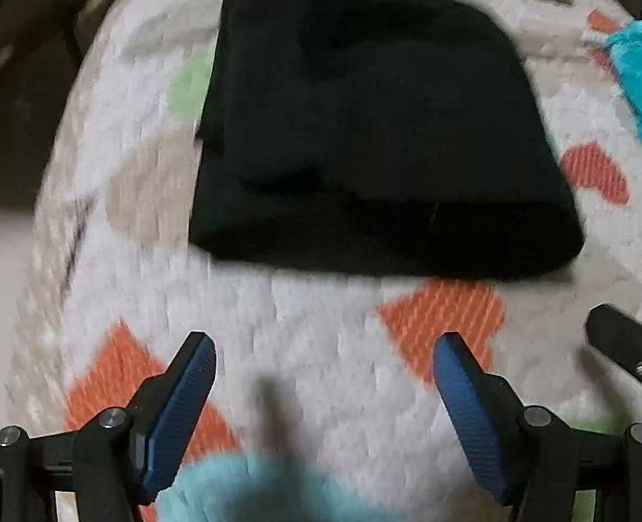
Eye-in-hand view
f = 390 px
Estimate the distance from the camera to the surface at x=516, y=135. [m] 0.157 m.
Estimate the distance from the camera to the surface at x=490, y=429. [m] 0.075 m.
Estimate the distance from the camera to the surface at x=279, y=160. [m] 0.150 m.
Estimate the distance from the camera to the surface at x=546, y=294. [m] 0.180 m.
Estimate the distance from the camera to the surface at x=196, y=319. [m] 0.162 m.
Estimate the distance from the camera to the surface at x=48, y=391. [m] 0.155 m.
How far away from the viewer does the surface at x=96, y=196 sit? [m] 0.193 m.
So how far is the surface at x=516, y=135 from the surface at x=196, y=319? [m] 0.167 m.
